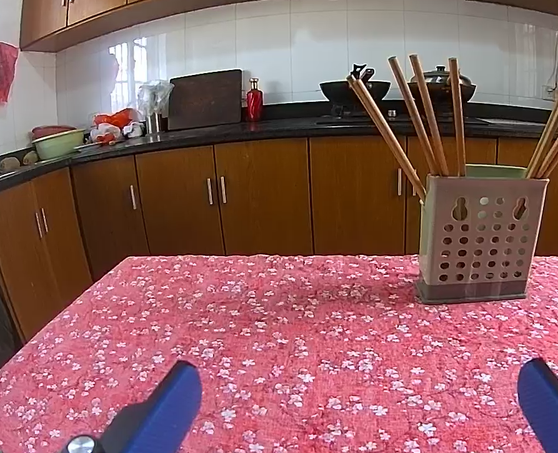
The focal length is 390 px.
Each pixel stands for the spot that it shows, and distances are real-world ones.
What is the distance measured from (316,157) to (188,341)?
45.69 inches

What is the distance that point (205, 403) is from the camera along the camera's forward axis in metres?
0.272

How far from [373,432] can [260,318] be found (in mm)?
187

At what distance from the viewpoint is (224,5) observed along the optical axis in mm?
1824

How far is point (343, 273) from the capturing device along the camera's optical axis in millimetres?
471

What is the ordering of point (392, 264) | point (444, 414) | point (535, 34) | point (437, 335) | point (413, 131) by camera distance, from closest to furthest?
point (444, 414) < point (437, 335) < point (392, 264) < point (413, 131) < point (535, 34)

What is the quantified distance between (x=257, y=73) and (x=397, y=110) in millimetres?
766

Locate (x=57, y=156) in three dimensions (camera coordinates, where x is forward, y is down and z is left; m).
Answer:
(1.845, -0.398, 1.242)

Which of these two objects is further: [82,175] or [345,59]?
[345,59]

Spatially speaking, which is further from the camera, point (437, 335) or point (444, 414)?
point (437, 335)

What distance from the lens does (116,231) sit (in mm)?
1670

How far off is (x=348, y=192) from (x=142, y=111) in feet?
4.077

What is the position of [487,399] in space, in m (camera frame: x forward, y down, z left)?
(0.231, 0.128, -0.149)

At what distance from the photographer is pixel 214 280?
19.10 inches

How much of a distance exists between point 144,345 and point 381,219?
124.4 cm

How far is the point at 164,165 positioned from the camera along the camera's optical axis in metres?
1.534

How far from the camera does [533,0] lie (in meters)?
1.365

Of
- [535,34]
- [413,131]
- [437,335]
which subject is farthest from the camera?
[535,34]

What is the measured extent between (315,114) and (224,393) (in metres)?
1.774

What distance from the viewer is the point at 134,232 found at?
65.12 inches

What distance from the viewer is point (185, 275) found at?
508 mm

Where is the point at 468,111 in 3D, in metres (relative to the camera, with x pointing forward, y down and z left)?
(1.773, -0.627, -0.962)

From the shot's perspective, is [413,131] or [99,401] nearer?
[99,401]
